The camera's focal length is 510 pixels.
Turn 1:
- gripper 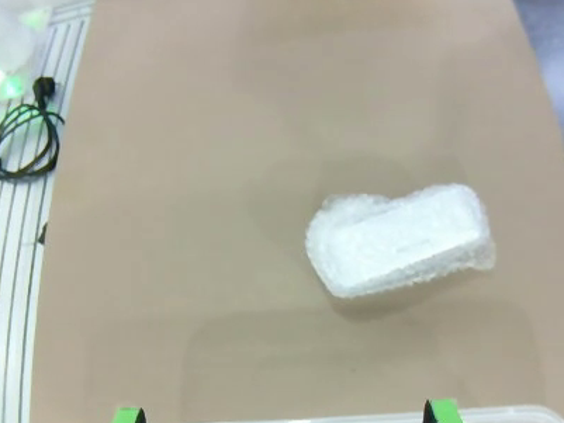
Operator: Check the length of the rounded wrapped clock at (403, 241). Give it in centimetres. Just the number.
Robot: 15.7
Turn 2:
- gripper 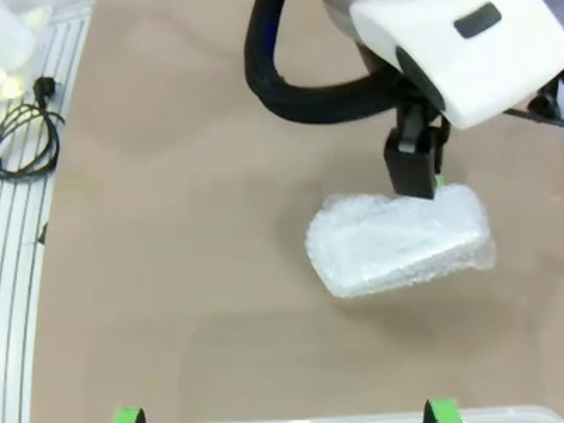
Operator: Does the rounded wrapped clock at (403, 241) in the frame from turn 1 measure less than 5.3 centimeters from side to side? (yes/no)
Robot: no
